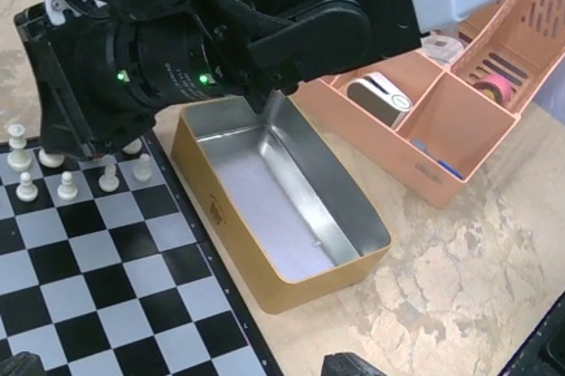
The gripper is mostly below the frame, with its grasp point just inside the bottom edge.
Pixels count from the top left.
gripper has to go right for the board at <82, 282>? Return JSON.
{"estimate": false}
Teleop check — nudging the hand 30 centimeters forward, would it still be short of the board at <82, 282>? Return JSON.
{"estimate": false}
